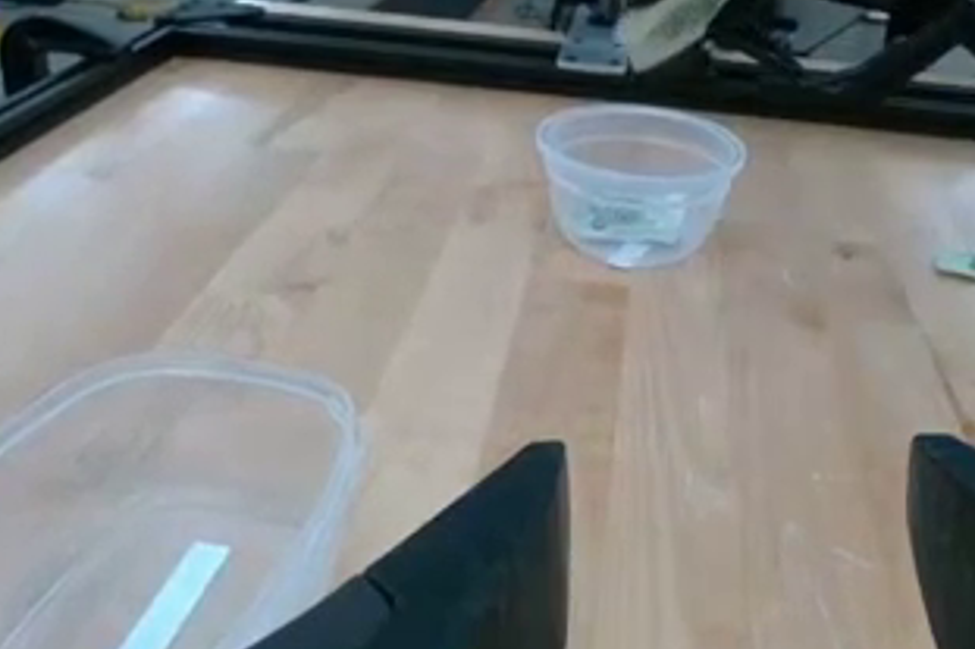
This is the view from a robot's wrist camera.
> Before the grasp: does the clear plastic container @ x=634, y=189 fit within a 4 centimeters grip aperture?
Nope
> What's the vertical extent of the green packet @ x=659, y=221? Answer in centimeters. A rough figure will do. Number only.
3
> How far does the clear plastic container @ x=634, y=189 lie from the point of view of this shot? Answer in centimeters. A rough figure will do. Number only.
49
